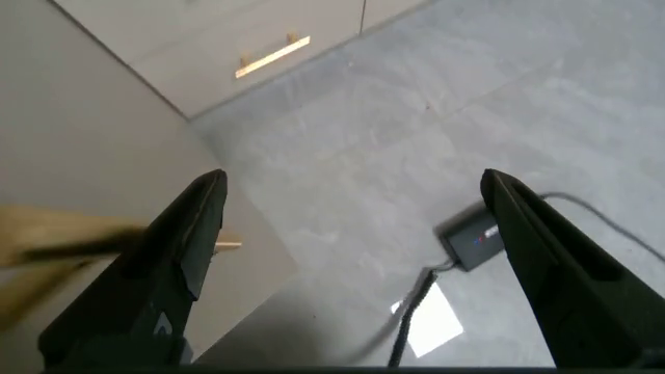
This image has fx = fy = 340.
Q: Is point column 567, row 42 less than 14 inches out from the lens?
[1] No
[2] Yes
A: 1
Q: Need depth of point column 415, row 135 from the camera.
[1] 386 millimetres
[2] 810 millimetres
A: 2
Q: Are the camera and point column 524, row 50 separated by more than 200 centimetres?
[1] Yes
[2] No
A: 2
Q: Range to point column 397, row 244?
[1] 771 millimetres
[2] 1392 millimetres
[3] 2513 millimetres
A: 1
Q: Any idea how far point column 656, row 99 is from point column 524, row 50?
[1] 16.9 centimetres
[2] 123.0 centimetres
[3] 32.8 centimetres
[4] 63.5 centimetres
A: 3
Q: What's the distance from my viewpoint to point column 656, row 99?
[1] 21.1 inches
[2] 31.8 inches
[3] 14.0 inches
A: 2
